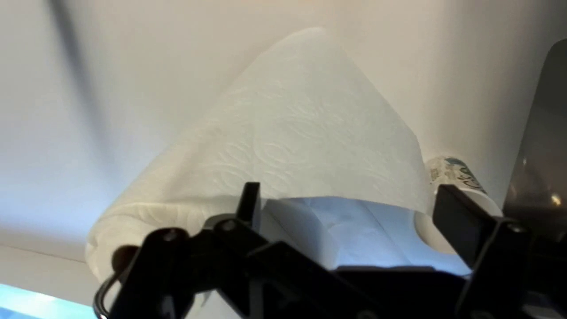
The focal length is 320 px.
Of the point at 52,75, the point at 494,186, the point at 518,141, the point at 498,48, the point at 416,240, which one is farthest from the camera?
the point at 52,75

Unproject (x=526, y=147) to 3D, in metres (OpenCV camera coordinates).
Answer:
(0.299, -0.017, 0.405)

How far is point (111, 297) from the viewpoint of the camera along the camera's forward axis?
0.634 feet

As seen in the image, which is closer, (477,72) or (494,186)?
(477,72)

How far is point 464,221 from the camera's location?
134 millimetres

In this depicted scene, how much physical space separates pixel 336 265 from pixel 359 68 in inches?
13.59

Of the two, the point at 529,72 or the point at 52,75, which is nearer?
the point at 529,72

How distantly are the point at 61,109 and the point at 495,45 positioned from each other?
70.2cm

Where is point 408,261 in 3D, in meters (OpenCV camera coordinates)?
(0.200, 0.164, 0.531)

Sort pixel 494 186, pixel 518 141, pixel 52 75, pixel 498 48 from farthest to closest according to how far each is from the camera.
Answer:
pixel 52 75 > pixel 494 186 > pixel 518 141 > pixel 498 48

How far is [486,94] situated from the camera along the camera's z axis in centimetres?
39.3

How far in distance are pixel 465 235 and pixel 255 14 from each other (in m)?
0.390

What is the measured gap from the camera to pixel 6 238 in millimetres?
877

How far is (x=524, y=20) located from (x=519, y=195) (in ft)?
0.724

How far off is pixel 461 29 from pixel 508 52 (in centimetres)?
5.9

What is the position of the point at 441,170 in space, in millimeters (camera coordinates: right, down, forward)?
(189, 11, 394)

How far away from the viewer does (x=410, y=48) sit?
0.395m

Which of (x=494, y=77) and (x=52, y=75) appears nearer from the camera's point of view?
(x=494, y=77)

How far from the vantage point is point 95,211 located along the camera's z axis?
719 mm

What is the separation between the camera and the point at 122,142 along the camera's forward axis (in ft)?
1.980

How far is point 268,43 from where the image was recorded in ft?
1.452

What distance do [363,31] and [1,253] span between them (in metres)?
1.064

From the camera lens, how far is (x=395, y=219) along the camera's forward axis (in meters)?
0.506
